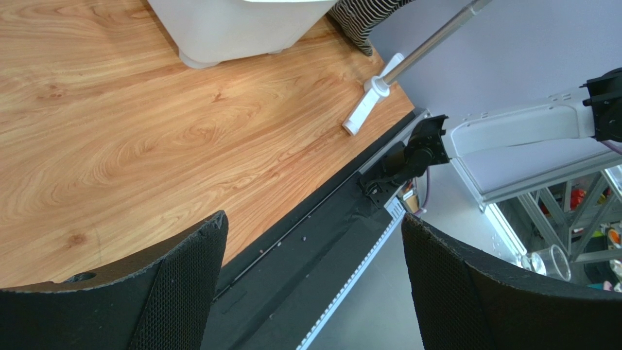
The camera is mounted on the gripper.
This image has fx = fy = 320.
(1) From the camera, how far is the white bin at (233, 29), in centimeters? Just the number.
Solution: 40.3
(2) Is it the case that point (456, 60) is closer to the camera than point (605, 272)?
Solution: Yes.
(3) the depth at point (550, 148), in centimeters? Just the number.
Solution: 72.2
(4) Please tell me whether point (398, 195) or point (247, 318) is farther from the camera.
Solution: point (398, 195)
(5) Could you estimate how far point (76, 99) is from the camera, in centimeters? Just the number.
Solution: 36.2
(6) Say the depth of point (169, 153). Give it in centimeters. Just the number.
Solution: 40.3
